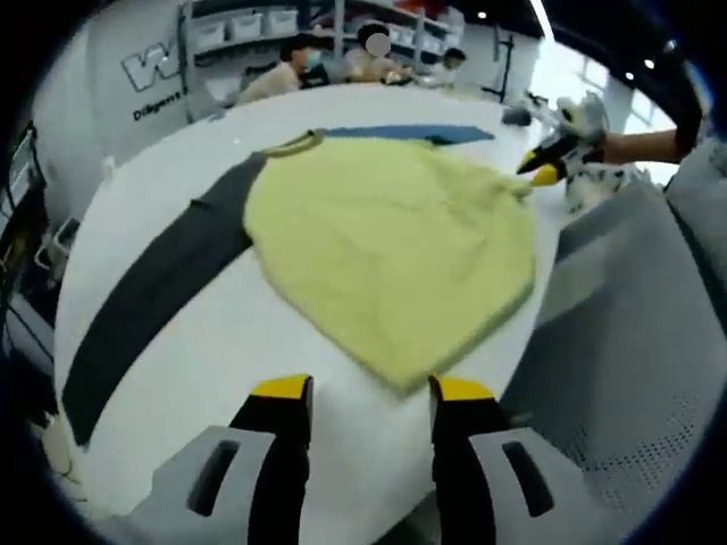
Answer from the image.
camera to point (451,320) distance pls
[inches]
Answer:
around 6.6 inches
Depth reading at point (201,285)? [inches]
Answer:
around 7.0 inches
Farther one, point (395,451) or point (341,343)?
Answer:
point (341,343)
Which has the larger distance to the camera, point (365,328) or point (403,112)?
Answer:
point (403,112)
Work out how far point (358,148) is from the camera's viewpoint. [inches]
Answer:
around 13.9 inches
